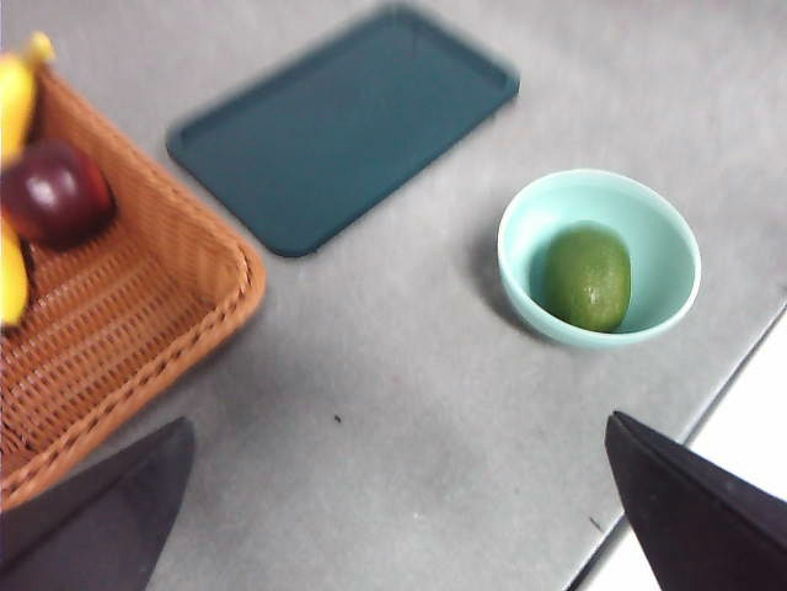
Q1. To slip past the avocado without contact, should the gripper travel along the left or right part of the frame?
A. right B. left
A1. B

Q2. If you read the photo like a line of English text, does the avocado come before or after the middle?
A. after B. before
A2. A

